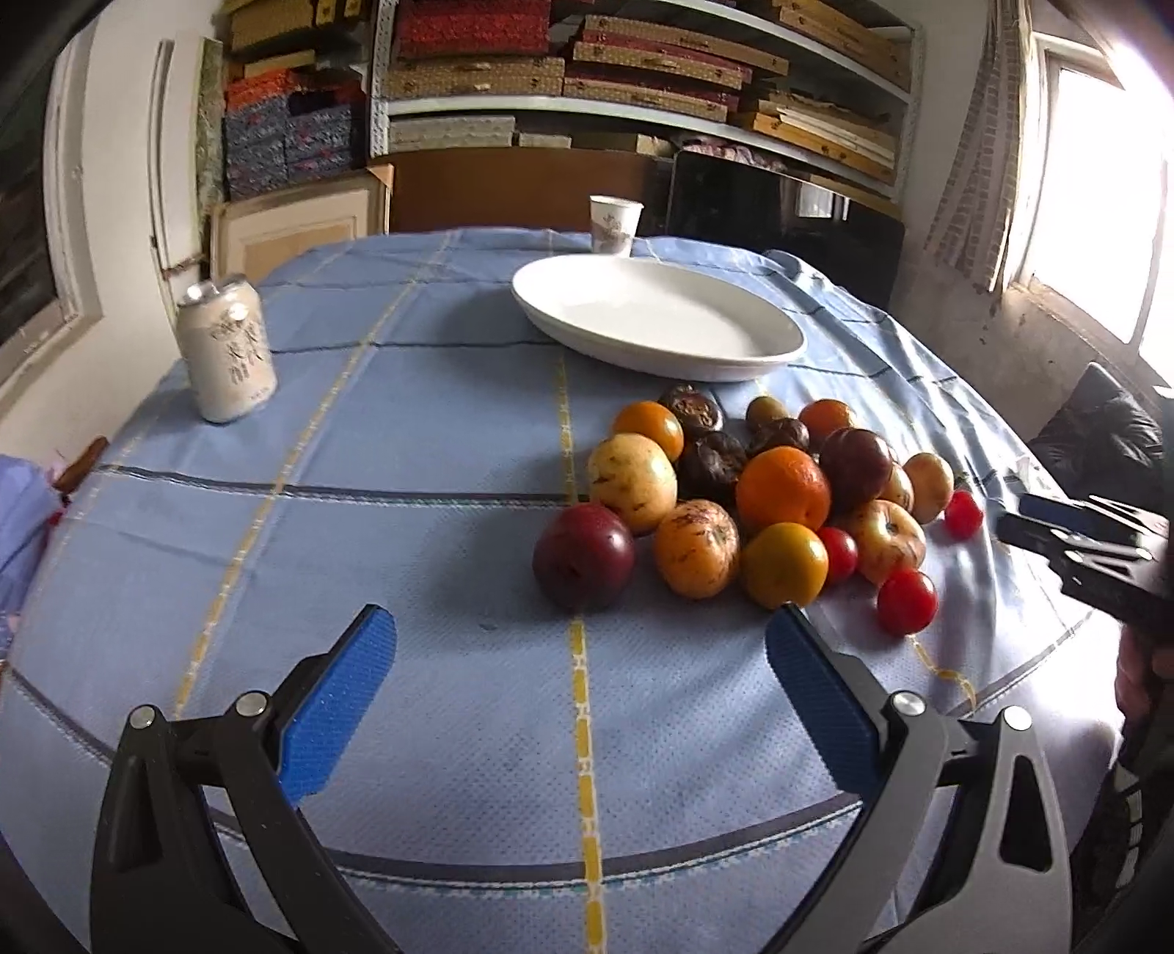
1. open gripper how much for the dark red apple seen at <585, 558> in centimetres? Digits only.
4
2. how far is it the can seen at <221, 336> to the paper cup seen at <613, 216>
[centimetres] Digits only.
50
3. which is deeper the paper cup or the dark red apple seen at <585, 558>
paper cup
4. Say which is nearer to the lens: the white plate or the can.
can
